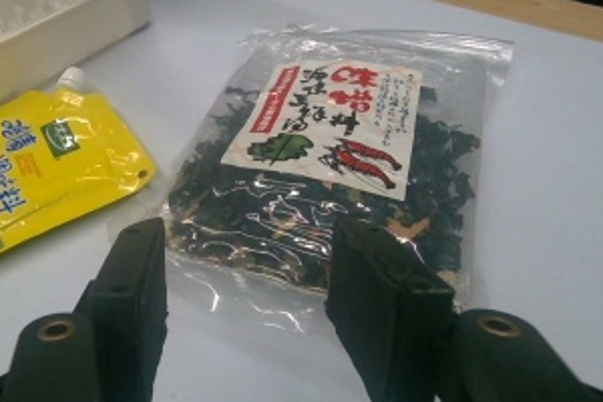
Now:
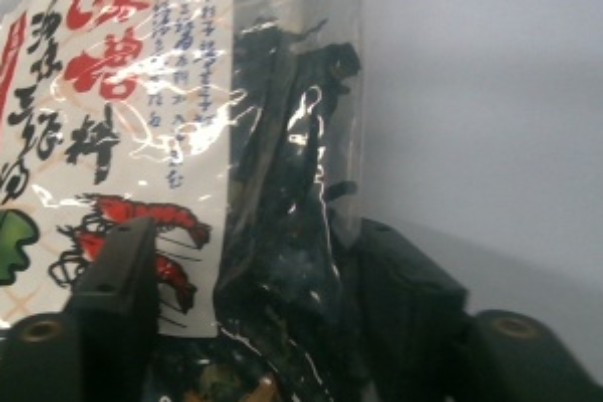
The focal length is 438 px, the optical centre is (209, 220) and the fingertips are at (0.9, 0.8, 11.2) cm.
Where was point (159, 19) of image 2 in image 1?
[382, 92]
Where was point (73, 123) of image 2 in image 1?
[332, 113]
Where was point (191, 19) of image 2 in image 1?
[398, 98]
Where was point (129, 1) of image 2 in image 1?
[367, 81]
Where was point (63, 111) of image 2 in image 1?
[326, 107]
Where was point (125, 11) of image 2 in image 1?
[365, 84]
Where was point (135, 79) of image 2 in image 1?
[368, 107]
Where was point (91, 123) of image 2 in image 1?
[343, 115]
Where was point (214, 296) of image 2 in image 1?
[404, 188]
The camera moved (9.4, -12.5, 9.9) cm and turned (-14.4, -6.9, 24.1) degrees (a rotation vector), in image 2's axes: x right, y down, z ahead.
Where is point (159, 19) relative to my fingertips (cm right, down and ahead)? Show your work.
Same point in image 1: (382, 92)
Lens distortion: small
Without the rotation = (382, 92) rotated by (14.4, 6.9, -24.1) degrees = (367, -136)
Shift in x = 367 - 159 = 208 px
Pixels from centre = 367 - 209 = 158 px
Depth = (focal length * move right - pixels from centre * move ahead) / shift = (438 * 9.4 - 158 * 9.9) / 208 = (4117.2 - 1564.2) / 208 = 2553 / 208 = 12.3 cm
Right of the camera = (x - centre x) * depth / focal length = (159 - 209) * 12.3 / 438 = -1.4 cm
Down from the camera = (y - centre y) * depth / focal length = (19 - 220) * 12.3 / 438 = -5.6 cm
From the fingertips = (right, down, depth) - fingertips = (-1.4, -5.6, 12.3) - (0.9, 0.8, 11.2) = (-2.3, -6.4, 1.1) cm
Would the fingertips close on that exact spot? no
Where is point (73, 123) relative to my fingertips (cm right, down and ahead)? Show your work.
Same point in image 1: (332, 113)
Lens distortion: small
Without the rotation = (332, 113) rotated by (14.4, 6.9, -24.1) degrees = (319, -80)
Shift in x = 319 - 73 = 246 px
Pixels from centre = 319 - 209 = 110 px
Depth = (focal length * move right - pixels from centre * move ahead) / shift = (438 * 9.4 - 110 * 9.9) / 246 = (4117.2 - 1089) / 246 = 3028.2 / 246 = 12.3 cm
Right of the camera = (x - centre x) * depth / focal length = (73 - 209) * 12.3 / 438 = -3.8 cm
Down from the camera = (y - centre y) * depth / focal length = (123 - 220) * 12.3 / 438 = -2.7 cm
From the fingertips = (right, down, depth) - fingertips = (-3.8, -2.7, 12.3) - (0.9, 0.8, 11.2) = (-4.7, -3.5, 1.1) cm
Would the fingertips close on that exact spot? no
